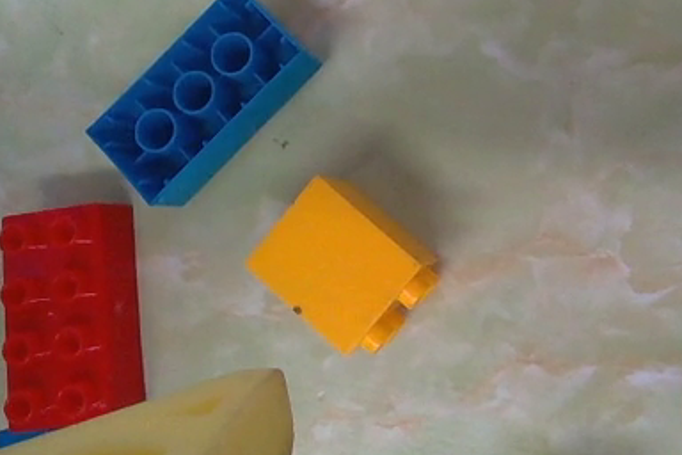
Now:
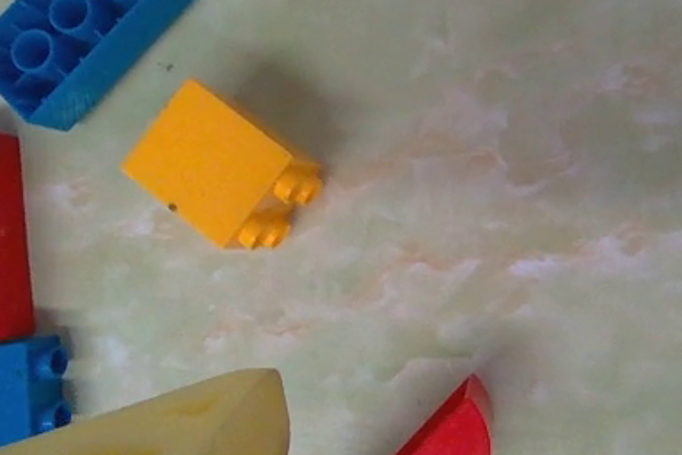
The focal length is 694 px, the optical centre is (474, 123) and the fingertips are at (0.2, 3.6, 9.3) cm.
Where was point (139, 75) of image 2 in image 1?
[254, 151]
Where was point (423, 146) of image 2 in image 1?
[542, 244]
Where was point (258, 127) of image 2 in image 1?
[384, 231]
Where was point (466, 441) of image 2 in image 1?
out of view
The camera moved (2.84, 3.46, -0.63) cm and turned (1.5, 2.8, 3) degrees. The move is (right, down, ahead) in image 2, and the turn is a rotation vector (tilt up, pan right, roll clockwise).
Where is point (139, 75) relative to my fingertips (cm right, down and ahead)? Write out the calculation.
In image 1: (254, 151)
Lens distortion: small
Without the rotation = (254, 151) rotated by (-1.5, -2.8, -3) degrees = (218, 182)
Parallax in y = 182 − 75 = 107 px
Pixels from centre = 182 − 123 = 59 px
Depth = (focal length × move down − pixels from centre × move ahead) / parallax = (694 × 3.46 − 59 × (-0.63)) / 107 = (2401.24 − (-37.17)) / 107 = 2438.41 / 107 = 22.8 cm
Right of the camera = (x − centre x) × depth / focal length = (139 − 474) × 22.8 / 694 = -11.0 cm
Down from the camera = (y − centre y) × depth / focal length = (75 − 123) × 22.8 / 694 = -1.6 cm
From the fingertips = (right, down, depth) − fingertips = (-11.0, -1.6, 22.8) − (0.2, 3.6, 9.3) = (-11.2, -5.2, 13.5) cm
Between the fingers? no
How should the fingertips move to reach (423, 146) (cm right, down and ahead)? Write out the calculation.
In image 1: (542, 244)
Lens distortion: small
Without the rotation = (542, 244) rotated by (-1.5, -2.8, -3) degrees = (515, 259)
Parallax in y = 259 − 146 = 113 px
Pixels from centre = 259 − 123 = 136 px
Depth = (focal length × move down − pixels from centre × move ahead) / parallax = (694 × 3.46 − 136 × (-0.63)) / 113 = (2401.24 − (-85.68)) / 113 = 2486.92 / 113 = 22.0 cm
Right of the camera = (x − centre x) × depth / focal length = (423 − 474) × 22.0 / 694 = -1.6 cm
Down from the camera = (y − centre y) × depth / focal length = (146 − 123) × 22.0 / 694 = 0.7 cm
From the fingertips = (right, down, depth) − fingertips = (-1.6, 0.7, 22.0) − (0.2, 3.6, 9.3) = (-1.8, -2.9, 12.7) cm
Between the fingers? no
